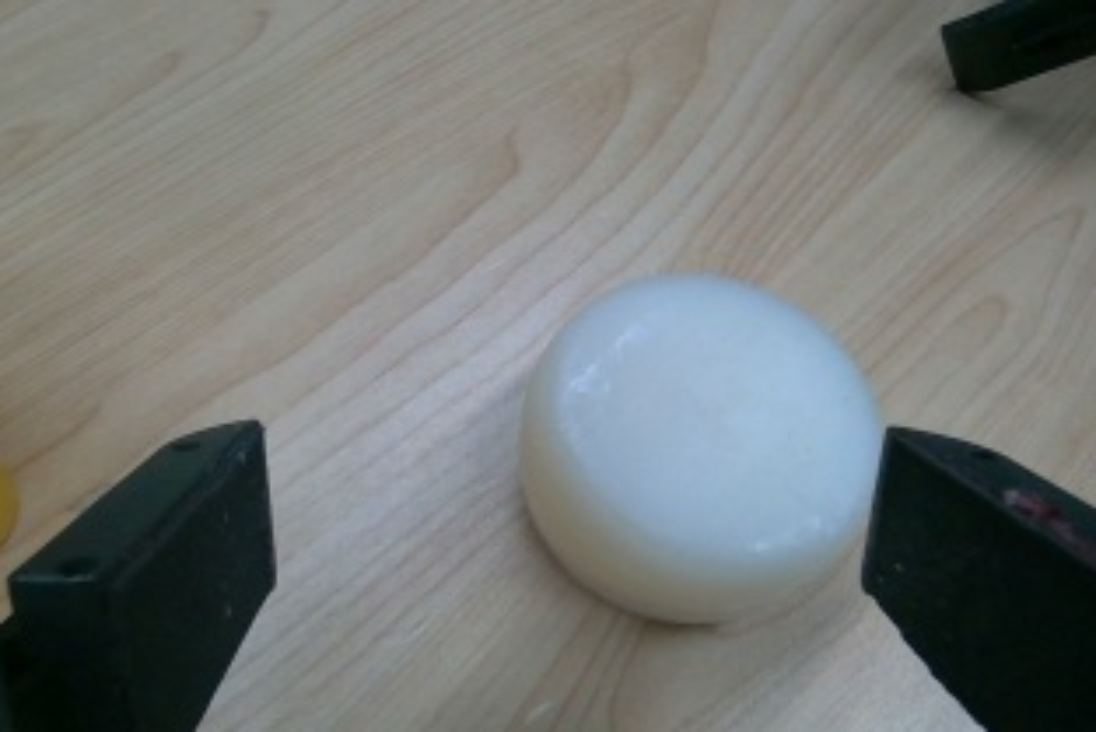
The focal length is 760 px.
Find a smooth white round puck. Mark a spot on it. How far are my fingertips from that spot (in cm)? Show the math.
Where the fingertips would meet: at (558, 471), depth ~ 11.4 cm
Smooth white round puck: at (698, 443), depth ~ 13.1 cm
Forward = object depth - fingertip depth = 13.1 - 11.4 = 1.7 cm
Right of the fingertips ~ 2.6 cm
Down from the fingertips ~ -0.4 cm
Total distance = sqrt(forward**2 + right**2 + down**2) = sqrt(1.7**2 + 2.6**2 + (-0.4)**2) = 3.1 cm
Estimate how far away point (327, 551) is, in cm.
15.7
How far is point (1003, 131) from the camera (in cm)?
23.4
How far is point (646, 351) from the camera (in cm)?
13.9
